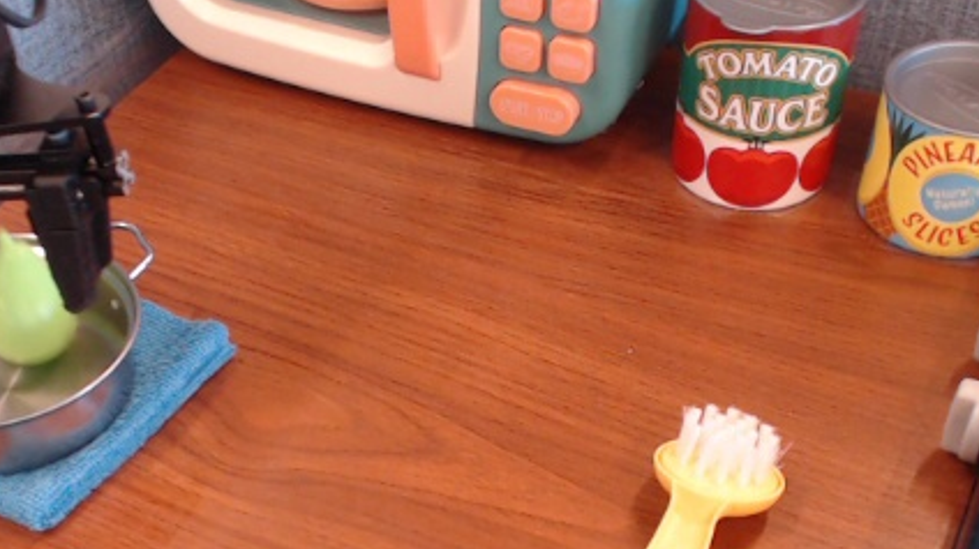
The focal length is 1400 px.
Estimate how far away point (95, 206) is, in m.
0.419
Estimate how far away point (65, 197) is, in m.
0.402
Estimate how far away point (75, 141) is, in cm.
40.4
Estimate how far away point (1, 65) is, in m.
0.413
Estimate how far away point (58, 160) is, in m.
0.404
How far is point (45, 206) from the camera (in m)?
0.405
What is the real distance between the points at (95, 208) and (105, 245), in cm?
2.6
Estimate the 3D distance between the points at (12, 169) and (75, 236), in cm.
2.6
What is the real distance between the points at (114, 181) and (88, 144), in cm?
1.3
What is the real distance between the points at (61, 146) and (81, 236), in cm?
2.7
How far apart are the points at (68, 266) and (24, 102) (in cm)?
4.9
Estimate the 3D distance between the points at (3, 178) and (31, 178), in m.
0.011
